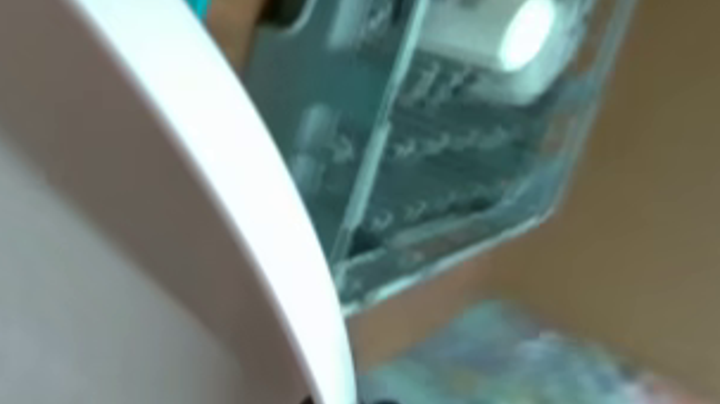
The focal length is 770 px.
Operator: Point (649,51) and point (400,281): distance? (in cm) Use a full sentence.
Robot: Point (649,51) and point (400,281) are 54.5 centimeters apart.
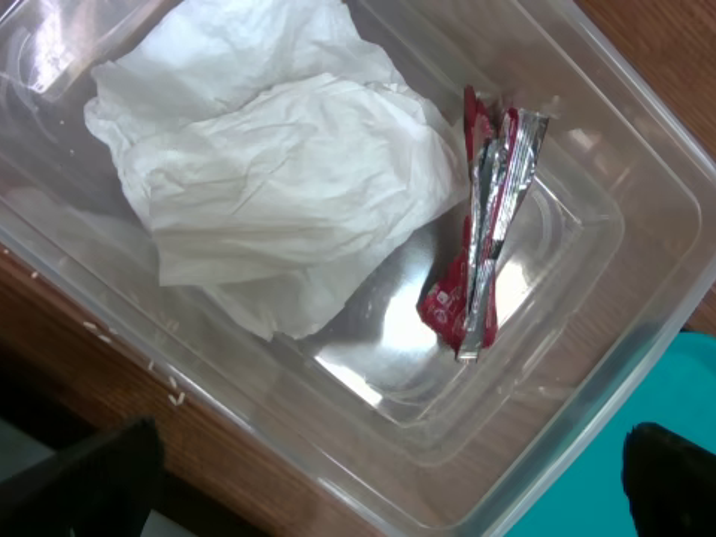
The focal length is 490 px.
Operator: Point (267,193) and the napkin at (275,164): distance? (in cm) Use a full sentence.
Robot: Point (267,193) and the napkin at (275,164) are 1.4 centimeters apart.
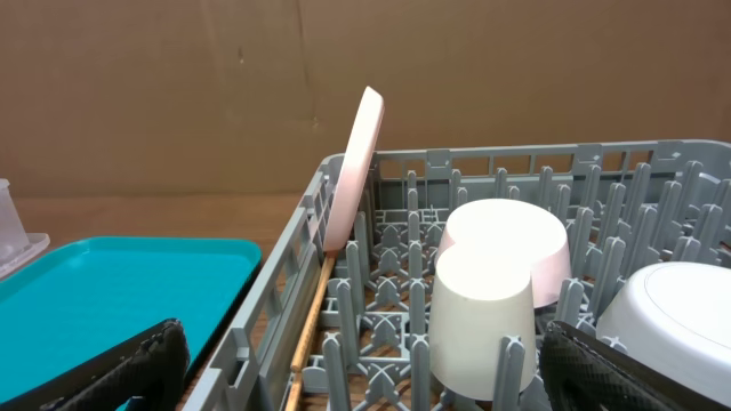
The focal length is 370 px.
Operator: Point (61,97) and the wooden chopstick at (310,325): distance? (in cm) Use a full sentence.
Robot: Point (61,97) and the wooden chopstick at (310,325) are 65.0 centimeters apart.
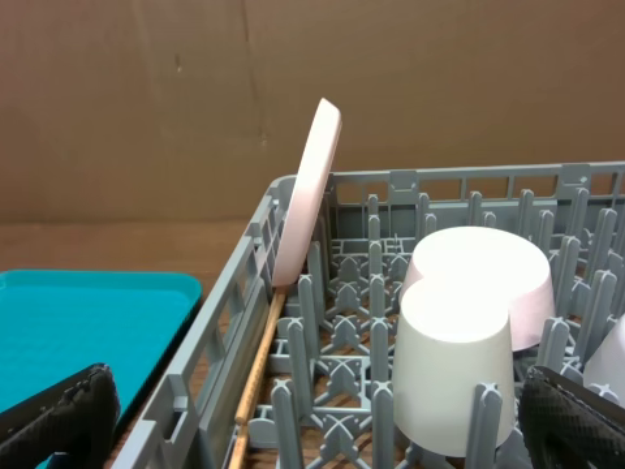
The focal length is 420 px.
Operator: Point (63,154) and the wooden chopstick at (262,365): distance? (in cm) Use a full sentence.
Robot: Point (63,154) and the wooden chopstick at (262,365) are 53.6 centimeters apart.
